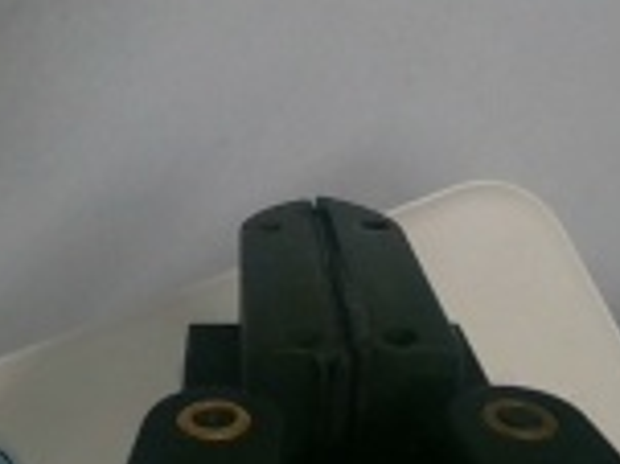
whats closer to the camera the surface at column 379, row 100 or the surface at column 601, row 445
A. the surface at column 379, row 100
B. the surface at column 601, row 445
B
What's the depth to the surface at column 18, row 264?
A. 14.4cm
B. 3.8cm
C. 2.0cm
D. 7.4cm
A
is the surface at column 47, row 121 behind the surface at column 544, row 55 depth-wise
A. No
B. Yes
A
Could you estimate how far the surface at column 617, row 256 is from the camera?
A. 8.3cm
B. 17.0cm
B
